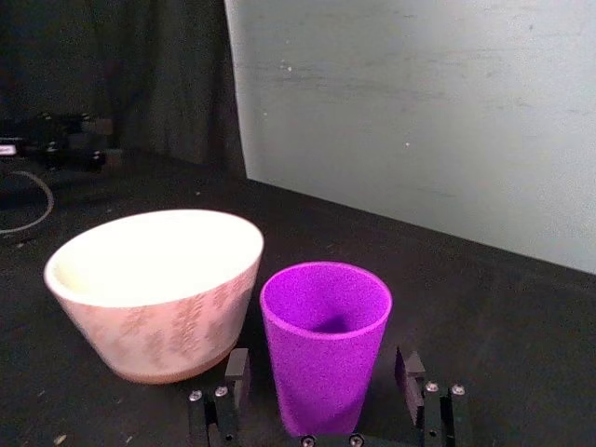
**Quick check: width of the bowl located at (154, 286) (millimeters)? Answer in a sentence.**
To fit around the bowl located at (154, 286), the fingers should spread 108mm.

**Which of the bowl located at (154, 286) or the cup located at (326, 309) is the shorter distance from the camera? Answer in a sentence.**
For the bowl located at (154, 286) versus the cup located at (326, 309), closer to the camera is the cup.

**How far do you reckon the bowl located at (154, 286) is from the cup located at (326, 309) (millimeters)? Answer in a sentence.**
The distance separating the bowl located at (154, 286) and the cup located at (326, 309) is roughly 154mm.

